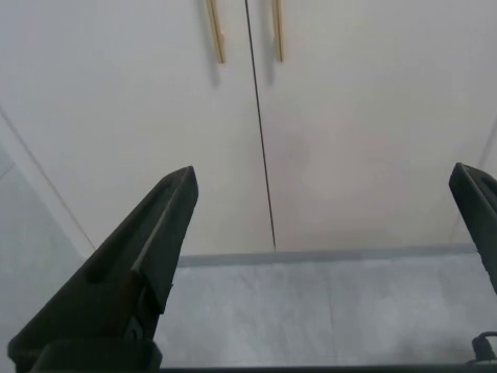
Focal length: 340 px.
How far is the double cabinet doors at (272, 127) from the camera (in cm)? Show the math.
Actual span ≈ 78.0 cm
Edges: (14, 127), (491, 127)
Span in pixels = 491 − 14 = 477 px
Depth = focal length × actual span / span in pixels = 340 × 78.0 / 477 = 55.6 cm
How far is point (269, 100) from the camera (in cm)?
51.9
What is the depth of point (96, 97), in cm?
49.7
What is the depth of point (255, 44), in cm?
46.1
